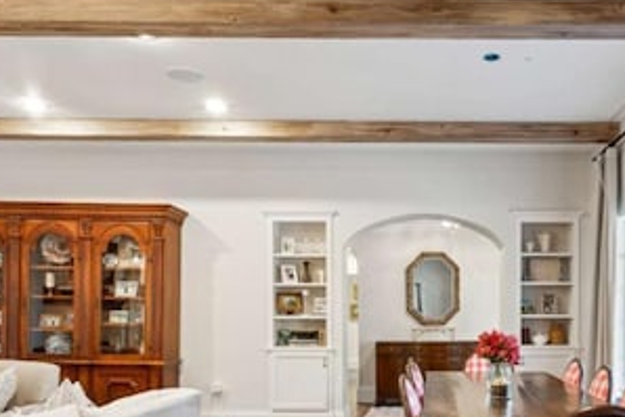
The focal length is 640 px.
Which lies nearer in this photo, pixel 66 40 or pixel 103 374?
pixel 66 40

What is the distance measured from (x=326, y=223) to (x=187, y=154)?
159cm

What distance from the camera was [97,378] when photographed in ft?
20.9

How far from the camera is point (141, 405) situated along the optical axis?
10.5 ft

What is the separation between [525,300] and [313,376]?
7.83ft

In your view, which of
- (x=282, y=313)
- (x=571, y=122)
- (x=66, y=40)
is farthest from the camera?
(x=282, y=313)

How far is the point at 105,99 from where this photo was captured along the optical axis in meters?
5.72

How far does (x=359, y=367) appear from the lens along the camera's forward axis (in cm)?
897

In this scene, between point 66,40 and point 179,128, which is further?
point 179,128

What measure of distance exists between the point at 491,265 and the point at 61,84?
19.2 ft

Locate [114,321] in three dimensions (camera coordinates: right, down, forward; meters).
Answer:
(-1.86, 1.13, 6.57)

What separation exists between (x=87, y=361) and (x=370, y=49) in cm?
409

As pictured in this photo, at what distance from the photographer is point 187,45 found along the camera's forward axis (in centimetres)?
446

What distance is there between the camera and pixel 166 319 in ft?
21.3

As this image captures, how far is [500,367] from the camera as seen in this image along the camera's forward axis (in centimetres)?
347

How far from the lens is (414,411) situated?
119 inches

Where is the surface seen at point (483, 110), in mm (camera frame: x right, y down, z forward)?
(1455, -828, 5343)

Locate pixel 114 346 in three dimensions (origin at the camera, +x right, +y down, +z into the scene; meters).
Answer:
(-1.86, 1.37, 6.55)

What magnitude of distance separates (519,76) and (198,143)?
3.37 meters

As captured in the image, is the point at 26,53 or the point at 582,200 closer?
the point at 26,53

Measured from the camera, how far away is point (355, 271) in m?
9.32

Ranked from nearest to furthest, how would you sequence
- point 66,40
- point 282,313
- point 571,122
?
point 66,40, point 571,122, point 282,313

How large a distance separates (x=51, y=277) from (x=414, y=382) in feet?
15.2
